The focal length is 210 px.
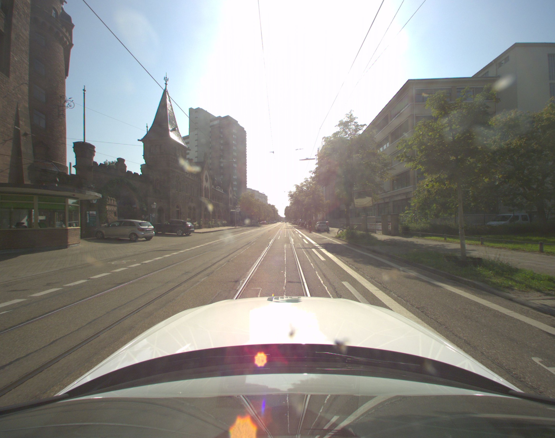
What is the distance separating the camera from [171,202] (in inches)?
1053

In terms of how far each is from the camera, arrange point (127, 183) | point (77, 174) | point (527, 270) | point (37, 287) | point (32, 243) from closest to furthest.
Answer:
point (37, 287) < point (527, 270) < point (32, 243) < point (77, 174) < point (127, 183)

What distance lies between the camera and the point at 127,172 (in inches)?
825

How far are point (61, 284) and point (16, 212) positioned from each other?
11.5 meters

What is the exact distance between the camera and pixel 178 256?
30.6ft

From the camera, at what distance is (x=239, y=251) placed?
1056cm

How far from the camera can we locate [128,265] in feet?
24.5

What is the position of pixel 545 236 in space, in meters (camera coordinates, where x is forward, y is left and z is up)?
(13.00, -16.55, -1.15)

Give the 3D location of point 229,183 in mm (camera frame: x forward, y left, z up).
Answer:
(53655, 13358, 8725)

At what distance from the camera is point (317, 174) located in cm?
1748

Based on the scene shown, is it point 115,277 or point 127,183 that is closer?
point 115,277

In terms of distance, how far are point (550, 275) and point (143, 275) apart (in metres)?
11.0

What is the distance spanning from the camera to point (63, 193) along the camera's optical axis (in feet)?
35.9

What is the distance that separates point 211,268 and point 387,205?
1534 inches

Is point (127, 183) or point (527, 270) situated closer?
point (527, 270)

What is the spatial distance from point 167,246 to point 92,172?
34.7ft

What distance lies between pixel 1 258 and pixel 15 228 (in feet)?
5.45

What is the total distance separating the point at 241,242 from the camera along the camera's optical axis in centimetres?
1510

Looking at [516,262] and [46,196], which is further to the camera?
[46,196]

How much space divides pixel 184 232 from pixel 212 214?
820 inches

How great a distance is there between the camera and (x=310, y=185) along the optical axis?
45.1 m

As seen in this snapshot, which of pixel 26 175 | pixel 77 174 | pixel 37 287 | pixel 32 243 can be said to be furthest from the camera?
pixel 77 174

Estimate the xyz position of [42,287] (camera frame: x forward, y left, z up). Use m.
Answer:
(5.20, 5.98, -1.73)
